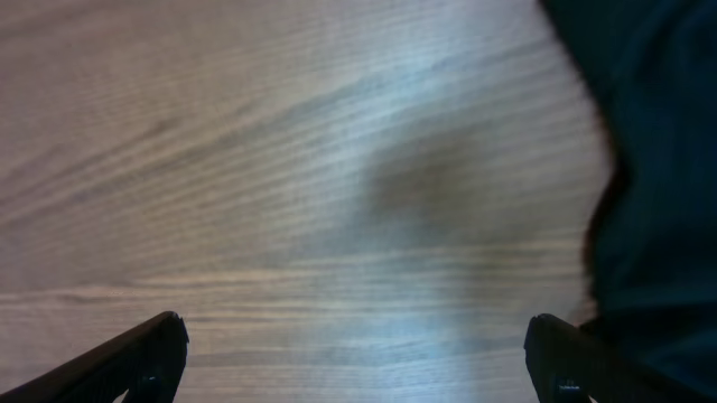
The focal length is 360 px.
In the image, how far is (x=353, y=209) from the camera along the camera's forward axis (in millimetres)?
254

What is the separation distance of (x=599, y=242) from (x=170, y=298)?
12.45 inches

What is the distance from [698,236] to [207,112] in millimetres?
320

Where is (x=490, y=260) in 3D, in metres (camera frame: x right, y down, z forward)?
(0.091, 0.041, 0.244)

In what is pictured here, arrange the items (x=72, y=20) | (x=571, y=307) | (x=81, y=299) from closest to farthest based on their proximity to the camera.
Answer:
(x=571, y=307) < (x=72, y=20) < (x=81, y=299)

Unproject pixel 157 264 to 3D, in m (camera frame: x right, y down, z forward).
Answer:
(-0.160, 0.053, 0.293)

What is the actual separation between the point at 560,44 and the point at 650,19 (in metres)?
0.042

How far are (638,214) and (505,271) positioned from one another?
0.270 feet

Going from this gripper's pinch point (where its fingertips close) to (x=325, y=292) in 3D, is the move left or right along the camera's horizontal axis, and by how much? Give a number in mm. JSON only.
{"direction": "left", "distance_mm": 22}

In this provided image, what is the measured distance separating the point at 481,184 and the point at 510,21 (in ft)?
0.322

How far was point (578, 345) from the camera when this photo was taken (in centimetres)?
7.4

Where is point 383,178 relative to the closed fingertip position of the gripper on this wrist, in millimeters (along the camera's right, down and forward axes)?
(19, -49, 151)

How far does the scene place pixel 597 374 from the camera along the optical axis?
6.8 cm

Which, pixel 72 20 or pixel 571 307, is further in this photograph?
pixel 72 20

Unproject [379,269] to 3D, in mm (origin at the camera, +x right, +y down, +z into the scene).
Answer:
(17, 50, 260)

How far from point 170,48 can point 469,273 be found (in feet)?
0.855

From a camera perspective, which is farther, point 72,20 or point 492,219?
point 72,20

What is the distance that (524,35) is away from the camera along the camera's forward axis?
0.213m

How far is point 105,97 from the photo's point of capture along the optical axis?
0.886 feet

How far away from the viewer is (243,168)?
26.2 cm

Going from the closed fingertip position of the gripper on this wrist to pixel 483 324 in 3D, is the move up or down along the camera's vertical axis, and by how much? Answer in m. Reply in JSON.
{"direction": "down", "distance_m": 0.053}

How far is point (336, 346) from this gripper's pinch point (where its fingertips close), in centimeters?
20.1

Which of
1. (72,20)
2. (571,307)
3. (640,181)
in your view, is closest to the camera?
(640,181)

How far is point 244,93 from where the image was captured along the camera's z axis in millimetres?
251

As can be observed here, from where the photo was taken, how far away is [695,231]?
0.689 feet

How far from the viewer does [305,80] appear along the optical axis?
0.241 metres

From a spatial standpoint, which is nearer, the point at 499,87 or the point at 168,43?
the point at 499,87
